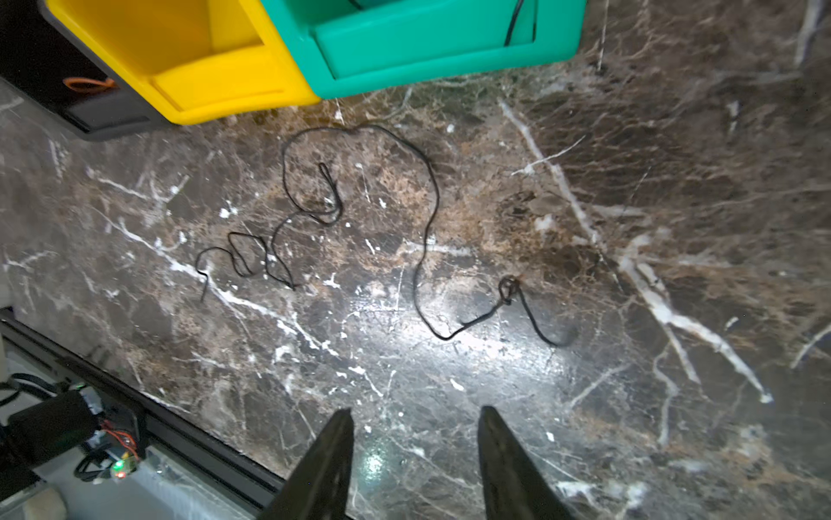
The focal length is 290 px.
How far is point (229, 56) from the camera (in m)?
0.149
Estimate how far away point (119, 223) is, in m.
0.297
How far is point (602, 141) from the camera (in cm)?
13.3
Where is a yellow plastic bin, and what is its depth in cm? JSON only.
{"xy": [235, 69], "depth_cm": 15.3}
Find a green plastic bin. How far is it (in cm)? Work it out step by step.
Pixel: (394, 42)
Edge pixels: (288, 49), (576, 49)
Apparent size = 576 − 288 = 288 px
Actual size ≈ 11.9 cm
Distance = focal length × actual size ÷ apparent size = 290 × 11.9 ÷ 288 = 12.0 cm
